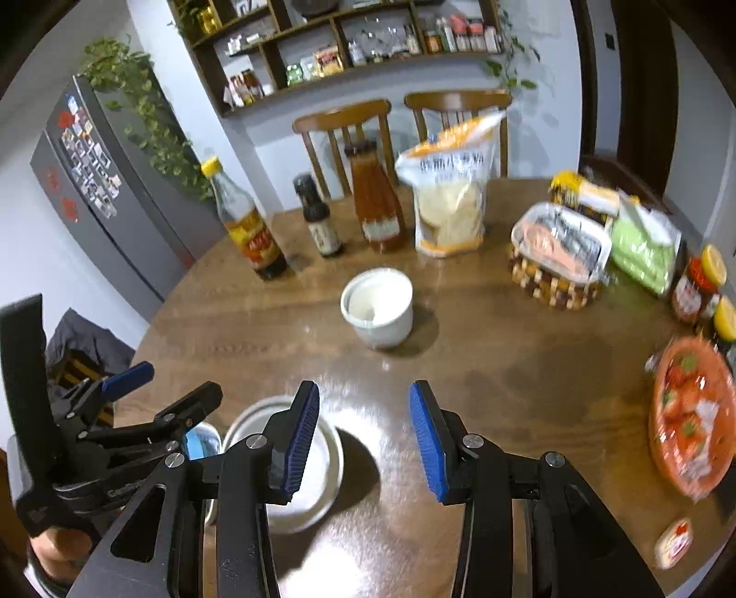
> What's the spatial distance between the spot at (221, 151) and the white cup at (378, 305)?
Roughly 1342 mm in a straight line.
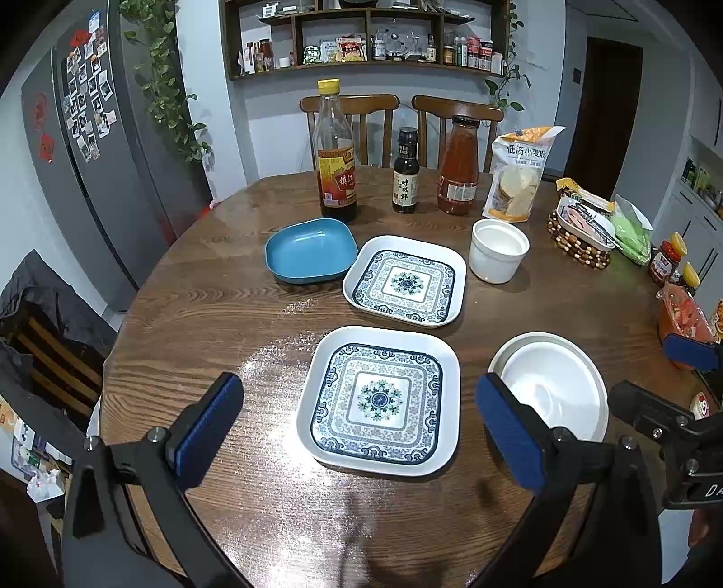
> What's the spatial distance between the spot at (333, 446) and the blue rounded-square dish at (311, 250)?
Roughly 287 mm in a straight line.
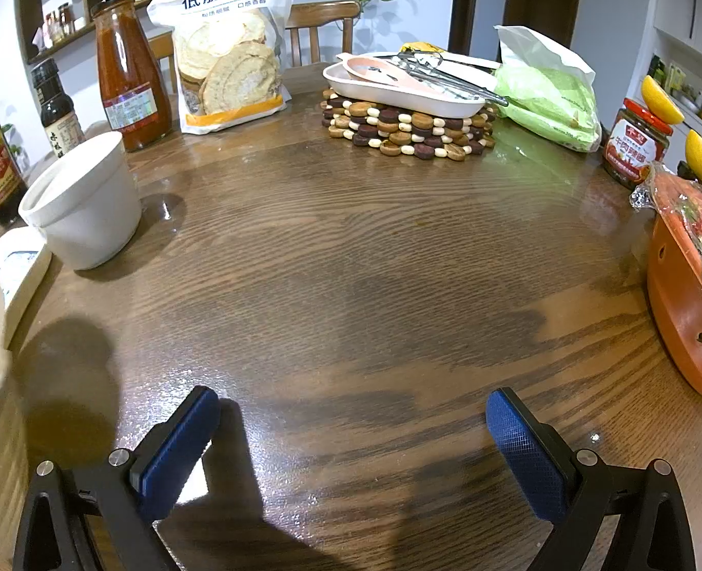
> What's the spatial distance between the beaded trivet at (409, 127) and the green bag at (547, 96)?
Roughly 180 mm in a straight line.
